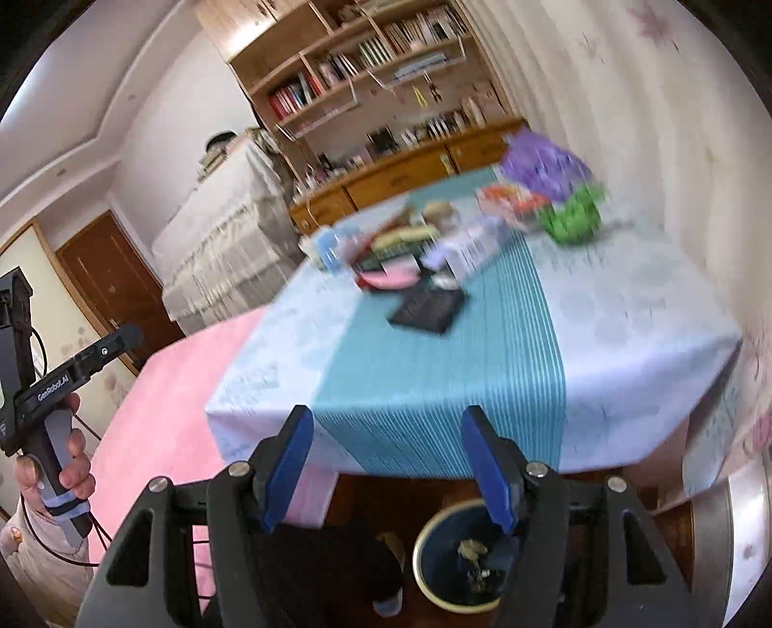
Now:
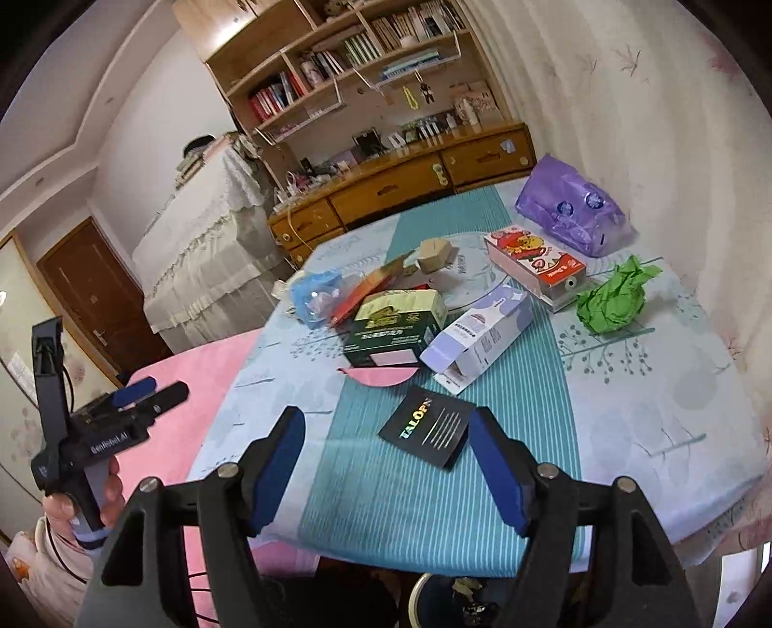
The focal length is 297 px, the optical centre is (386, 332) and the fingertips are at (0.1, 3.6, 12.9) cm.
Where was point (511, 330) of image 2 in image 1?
[492, 246]
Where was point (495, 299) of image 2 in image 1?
[479, 224]
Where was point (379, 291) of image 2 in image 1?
[391, 232]
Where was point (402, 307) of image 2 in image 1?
[409, 238]
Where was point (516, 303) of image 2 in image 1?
[495, 225]
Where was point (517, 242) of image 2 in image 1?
[500, 192]
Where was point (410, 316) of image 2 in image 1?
[415, 243]
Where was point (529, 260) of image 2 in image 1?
[508, 201]
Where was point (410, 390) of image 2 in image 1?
[414, 290]
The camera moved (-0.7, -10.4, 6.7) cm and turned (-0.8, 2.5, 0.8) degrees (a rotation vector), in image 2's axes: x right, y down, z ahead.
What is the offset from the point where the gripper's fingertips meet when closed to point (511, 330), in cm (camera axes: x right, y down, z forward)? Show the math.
Match in image 1: (492, 246)
Lens distortion: too large to triangulate
Estimated depth: about 25.6 cm
Right of the camera: about 11.4 cm
Down from the camera: about -0.2 cm
From the fingertips = (right, down, depth) - fingertips = (11.4, -0.2, 25.6) - (0.1, 3.6, 12.9) = (11.3, -3.8, 12.7) cm
Would the fingertips close on that exact spot? no
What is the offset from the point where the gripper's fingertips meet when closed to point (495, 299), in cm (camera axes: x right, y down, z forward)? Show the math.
Match in image 1: (479, 224)
Lens distortion: too large to triangulate
Estimated depth: about 26.4 cm
Right of the camera: about 10.2 cm
Down from the camera: about -3.1 cm
From the fingertips = (right, down, depth) - fingertips = (10.2, -3.1, 26.4) - (0.1, 3.6, 12.9) = (10.1, -6.7, 13.5) cm
Would the fingertips close on that exact spot? no
